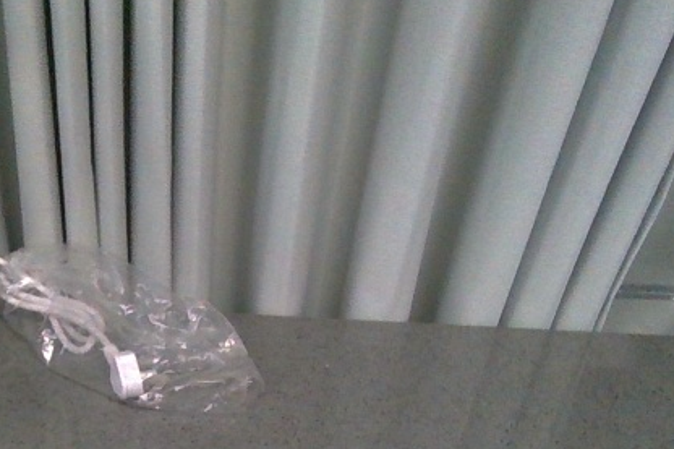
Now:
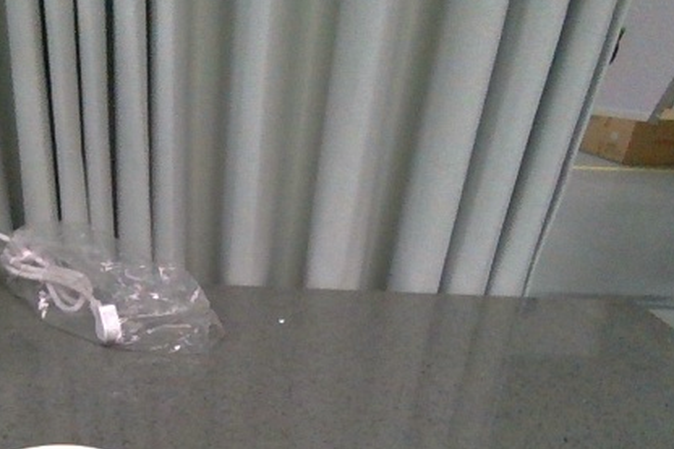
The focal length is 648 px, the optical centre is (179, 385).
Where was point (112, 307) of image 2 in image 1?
[132, 357]
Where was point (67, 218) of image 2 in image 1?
[73, 239]
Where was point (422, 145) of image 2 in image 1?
[491, 157]
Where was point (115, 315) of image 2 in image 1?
[136, 368]
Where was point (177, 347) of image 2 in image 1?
[210, 406]
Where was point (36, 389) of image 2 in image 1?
out of view
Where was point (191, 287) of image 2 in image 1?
[225, 332]
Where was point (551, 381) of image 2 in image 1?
out of view
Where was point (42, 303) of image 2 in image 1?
[47, 345]
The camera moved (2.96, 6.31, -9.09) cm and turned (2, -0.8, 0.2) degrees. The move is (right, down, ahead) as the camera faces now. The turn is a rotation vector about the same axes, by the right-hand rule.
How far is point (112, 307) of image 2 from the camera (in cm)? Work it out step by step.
Same point in image 1: (132, 357)
Lens distortion: small
Without the rotation = (132, 357) rotated by (-2, 0.8, -0.2) degrees = (141, 380)
Shift in y = 380 − 307 = 73 px
Pixels from centre = 380 − 385 = -5 px
Depth = (focal length × move down − pixels from centre × move ahead) ÷ shift = (648 × 6.31 − (-5) × (-9.09)) ÷ 73 = (4088.88 − 45.45) ÷ 73 = 4043.43 ÷ 73 = 55.4 cm
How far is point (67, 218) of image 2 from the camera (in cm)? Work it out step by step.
Same point in image 1: (73, 239)
Lens distortion: small
Without the rotation = (73, 239) rotated by (-2, 0.8, -0.2) degrees = (83, 263)
Shift in y = 263 − 218 = 45 px
Pixels from centre = 263 − 385 = -122 px
Depth = (focal length × move down − pixels from centre × move ahead) ÷ shift = (648 × 6.31 − (-122) × (-9.09)) ÷ 45 = (4088.88 − 1108.98) ÷ 45 = 2979.9 ÷ 45 = 66.2 cm
